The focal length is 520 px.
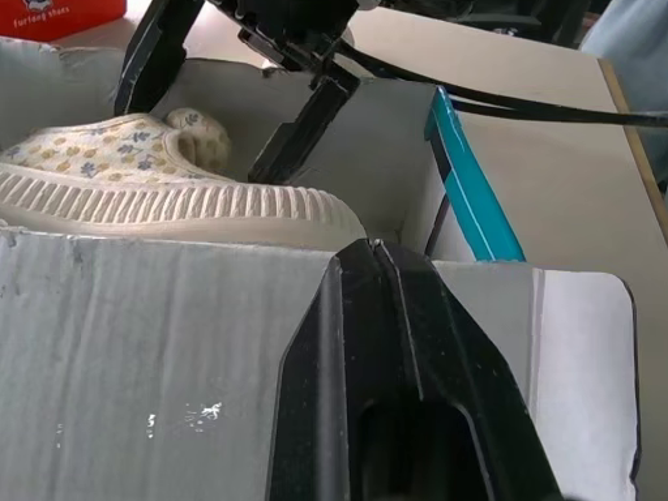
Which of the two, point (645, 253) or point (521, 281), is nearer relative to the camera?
point (521, 281)

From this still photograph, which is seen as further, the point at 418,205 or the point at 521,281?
the point at 418,205

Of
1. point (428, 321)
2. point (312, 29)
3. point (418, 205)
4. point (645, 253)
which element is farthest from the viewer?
point (645, 253)

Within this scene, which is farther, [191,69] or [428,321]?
[191,69]

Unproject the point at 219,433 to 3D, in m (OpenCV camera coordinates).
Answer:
(-0.023, 0.037, 0.105)

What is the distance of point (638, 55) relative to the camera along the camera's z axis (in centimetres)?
70.8

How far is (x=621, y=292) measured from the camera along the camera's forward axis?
0.12 meters

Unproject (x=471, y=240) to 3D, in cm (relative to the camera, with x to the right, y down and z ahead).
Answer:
(4.1, -0.3, 15.4)

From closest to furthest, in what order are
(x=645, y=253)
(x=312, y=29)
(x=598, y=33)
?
(x=312, y=29) → (x=645, y=253) → (x=598, y=33)

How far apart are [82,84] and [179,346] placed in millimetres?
157

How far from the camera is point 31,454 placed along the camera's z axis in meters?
0.10

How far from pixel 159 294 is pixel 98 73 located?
0.483ft

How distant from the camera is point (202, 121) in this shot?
214 mm

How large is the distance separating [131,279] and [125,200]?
0.173 ft

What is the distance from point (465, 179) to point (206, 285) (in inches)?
3.89

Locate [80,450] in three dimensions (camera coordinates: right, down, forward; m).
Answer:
(-0.052, 0.041, 0.105)

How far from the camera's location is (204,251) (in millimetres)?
116

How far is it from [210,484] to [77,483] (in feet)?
0.09

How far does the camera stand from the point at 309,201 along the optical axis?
0.18m

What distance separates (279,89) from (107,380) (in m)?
0.15

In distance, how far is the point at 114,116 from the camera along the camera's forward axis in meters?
0.22

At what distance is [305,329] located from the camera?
7.6 centimetres

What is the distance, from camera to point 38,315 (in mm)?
111
